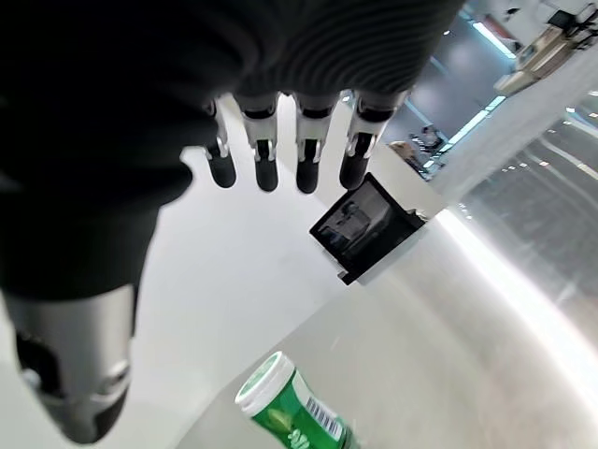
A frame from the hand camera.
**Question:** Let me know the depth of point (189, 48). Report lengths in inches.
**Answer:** ~2 in.

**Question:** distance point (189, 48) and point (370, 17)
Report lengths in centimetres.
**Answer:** ~4 cm.

